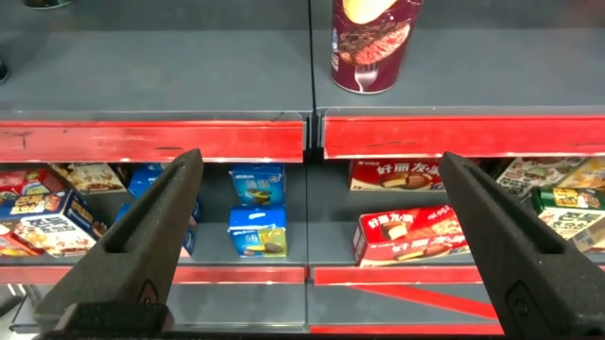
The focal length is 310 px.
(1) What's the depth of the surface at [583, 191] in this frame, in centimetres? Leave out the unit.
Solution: 51.1
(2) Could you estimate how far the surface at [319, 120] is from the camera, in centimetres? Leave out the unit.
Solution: 28.0
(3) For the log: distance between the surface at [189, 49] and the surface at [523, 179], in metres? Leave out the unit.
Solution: 0.617
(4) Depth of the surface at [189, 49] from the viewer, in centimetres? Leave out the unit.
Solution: 35.0
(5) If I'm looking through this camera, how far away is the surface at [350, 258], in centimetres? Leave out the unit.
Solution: 57.6
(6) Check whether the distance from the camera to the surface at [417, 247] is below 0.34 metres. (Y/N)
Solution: N
